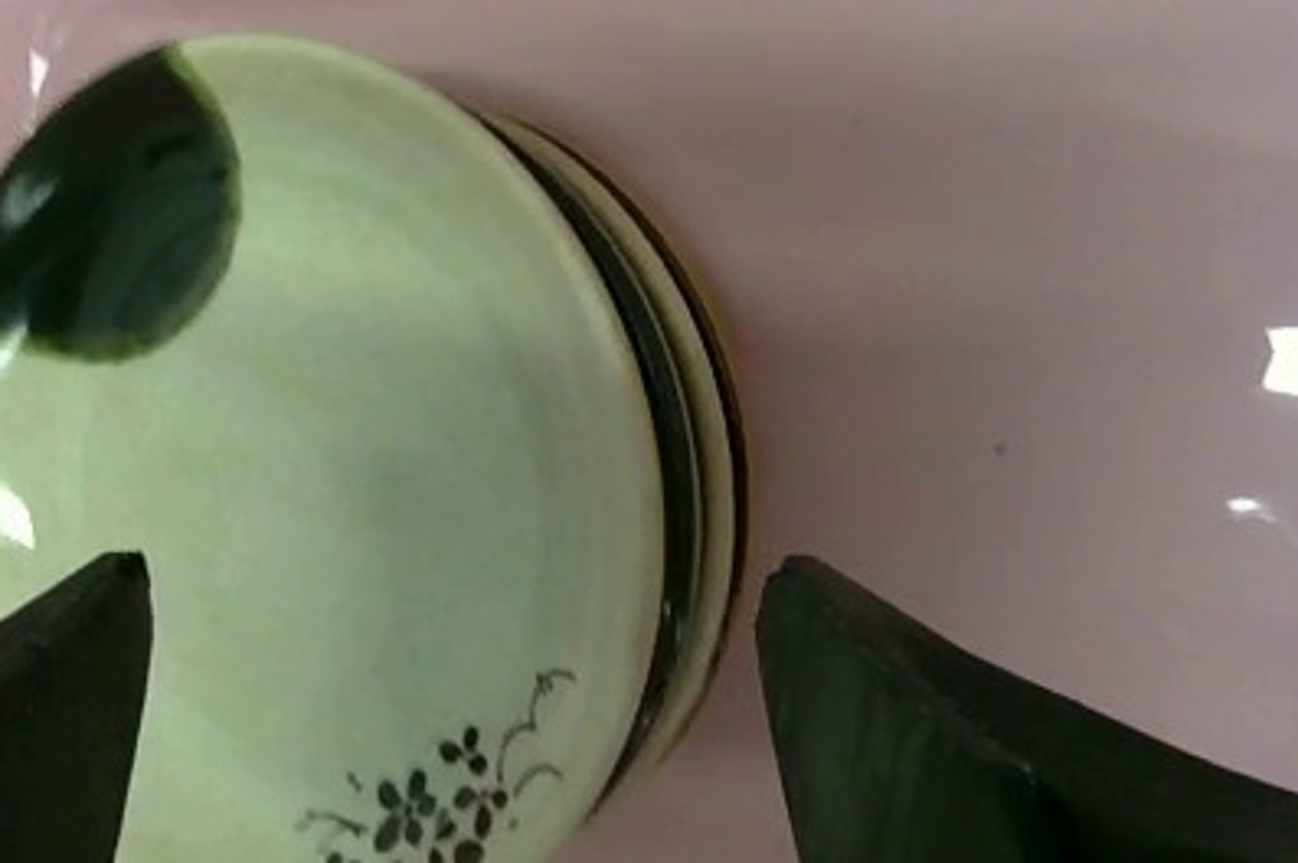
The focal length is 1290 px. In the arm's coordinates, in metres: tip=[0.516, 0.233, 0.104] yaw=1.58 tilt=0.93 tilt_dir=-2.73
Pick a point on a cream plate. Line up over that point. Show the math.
Cream plate: at (276, 331)
Where the gripper would land: (601, 534)
Gap right in the picture: about -0.057 m
Gap up in the picture: about 0.031 m
Picture right, in the arm's axes = (cos(yaw), sin(yaw)) = (cos(1.58), sin(1.58)) = (-0.009, 1.000)
Picture up, in the arm's axes = (-sin(yaw), cos(yaw)) = (-1.000, -0.009)
Move = gap right * picture right + gap up * picture up = -0.057 * (-0.009, 1.000) + 0.031 * (-1.000, -0.009) = (-0.030, -0.057) m
New position = tip + move = (0.516, 0.233) + (-0.030, -0.057) = (0.486, 0.176) m
Distance to move = sqrt((-0.030)^2 + (-0.057)^2) = 0.064 m
Already lined up (within 0.02 m)? 0.064 >= 0.02, so no
